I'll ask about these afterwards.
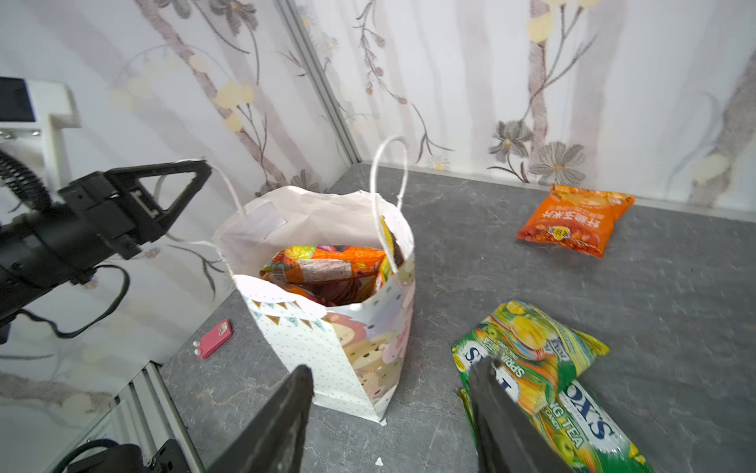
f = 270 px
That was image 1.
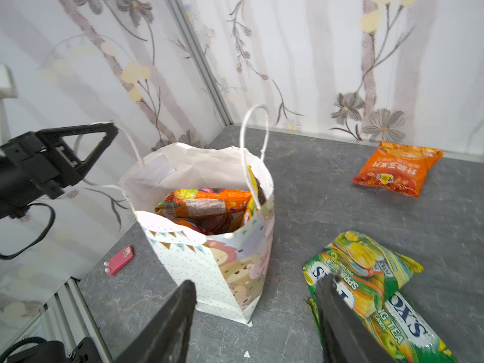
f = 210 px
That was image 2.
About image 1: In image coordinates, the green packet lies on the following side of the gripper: right.
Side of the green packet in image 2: right.
